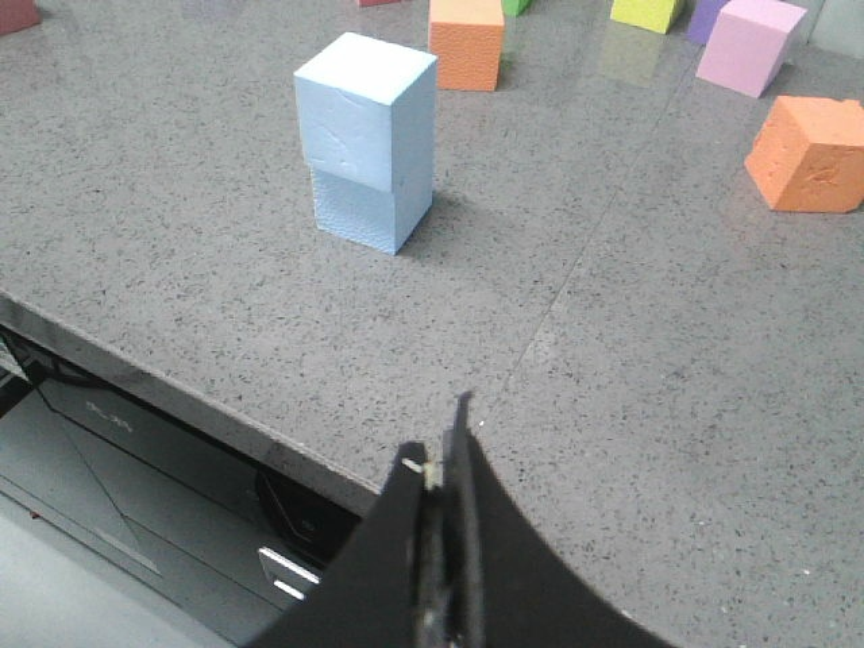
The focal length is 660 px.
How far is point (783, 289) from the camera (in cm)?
43.7
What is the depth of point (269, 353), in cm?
38.2
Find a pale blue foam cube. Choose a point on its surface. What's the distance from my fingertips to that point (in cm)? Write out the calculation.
Where the fingertips would meet: pixel (445, 490), depth ≈ 11.7 cm
Pale blue foam cube: pixel (367, 91), depth ≈ 35.5 cm
Forward = object depth − fingertip depth = 35.5 − 11.7 = 23.8 cm
Right of the fingertips ≈ -3.5 cm
Down from the fingertips ≈ -14.8 cm
Total distance = √(forward² + right² + down²) = √(23.8² + (-3.5)² + (-14.8)²) = 28.2 cm
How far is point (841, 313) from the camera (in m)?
0.425
